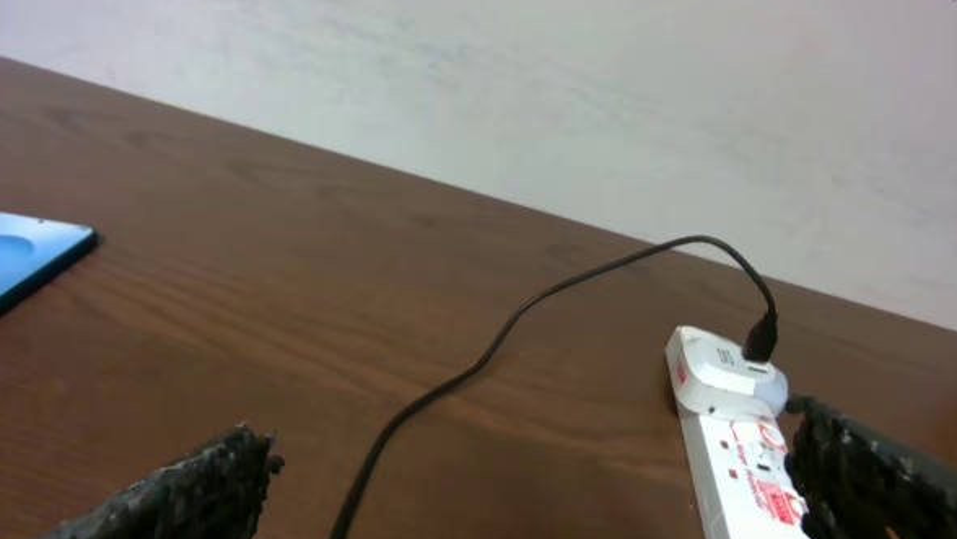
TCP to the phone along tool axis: 25 cm
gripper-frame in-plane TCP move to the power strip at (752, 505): Right by 13 cm, down by 16 cm
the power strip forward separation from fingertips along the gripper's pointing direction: 14 cm
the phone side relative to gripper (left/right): Left
